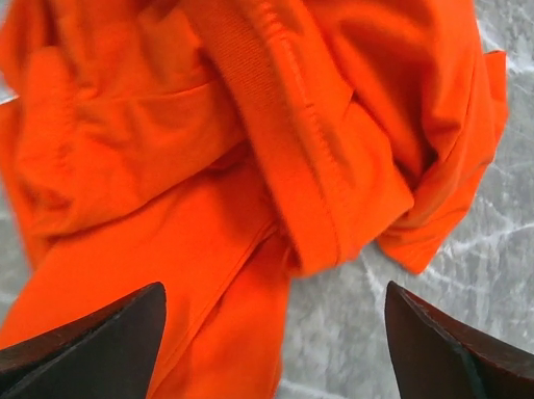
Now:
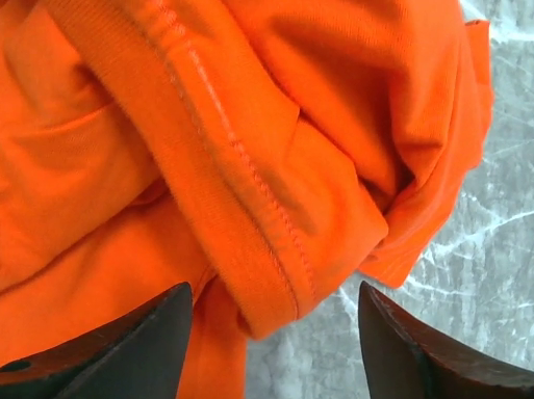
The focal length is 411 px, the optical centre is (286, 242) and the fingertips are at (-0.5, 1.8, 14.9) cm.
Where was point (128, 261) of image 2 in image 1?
[199, 216]
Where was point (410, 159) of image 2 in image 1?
[435, 140]
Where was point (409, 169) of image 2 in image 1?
[433, 149]
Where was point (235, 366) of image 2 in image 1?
[279, 308]
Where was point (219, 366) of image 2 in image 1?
[264, 307]
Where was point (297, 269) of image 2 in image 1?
[341, 216]
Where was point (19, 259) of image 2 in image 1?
[124, 197]
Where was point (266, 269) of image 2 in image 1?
[318, 212]
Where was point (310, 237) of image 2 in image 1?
[354, 191]
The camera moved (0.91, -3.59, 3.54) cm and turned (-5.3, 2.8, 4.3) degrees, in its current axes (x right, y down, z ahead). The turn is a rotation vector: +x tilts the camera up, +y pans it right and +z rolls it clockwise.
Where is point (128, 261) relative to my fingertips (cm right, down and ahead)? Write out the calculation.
Match in image 1: (199, 216)
Lens distortion: small
Corrected for the turn = (199, 216) rotated by (5.3, -2.8, -4.3) degrees = (174, 185)
Disparity in y = 185 - 261 = -76 px
Pixels from centre = 185 - 242 = -57 px
Depth = (focal length * move down - pixels from centre * move ahead) / disparity = (411 * (-3.59) - (-57) * 3.54) / (-76) = (-1475.49 - (-201.78)) / (-76) = -1273.71 / (-76) = 16.8 cm
Right of the camera = (x - centre x) * depth / focal length = (128 - 286) * 16.8 / 411 = -6.5 cm
Down from the camera = (y - centre y) * depth / focal length = (261 - 242) * 16.8 / 411 = 0.8 cm
Offset = (right, down, depth) - fingertips = (-6.5, 0.8, 16.8) - (-0.5, 1.8, 14.9) = (-6.0, -1.0, 1.9) cm
Between the fingers? no
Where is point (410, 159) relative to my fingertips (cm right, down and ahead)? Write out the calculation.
Match in image 1: (435, 140)
Lens distortion: small
Corrected for the turn = (435, 140) rotated by (5.3, -2.8, -4.3) degrees = (407, 90)
Disparity in y = 90 - 159 = -69 px
Pixels from centre = 90 - 242 = -152 px
Depth = (focal length * move down - pixels from centre * move ahead) / disparity = (411 * (-3.59) - (-152) * 3.54) / (-69) = (-1475.49 - (-538.08)) / (-69) = -937.41 / (-69) = 13.6 cm
Right of the camera = (x - centre x) * depth / focal length = (410 - 286) * 13.6 / 411 = 4.1 cm
Down from the camera = (y - centre y) * depth / focal length = (159 - 242) * 13.6 / 411 = -2.7 cm
Offset = (right, down, depth) - fingertips = (4.1, -2.7, 13.6) - (-0.5, 1.8, 14.9) = (4.6, -4.5, -1.3) cm
Between the fingers? no
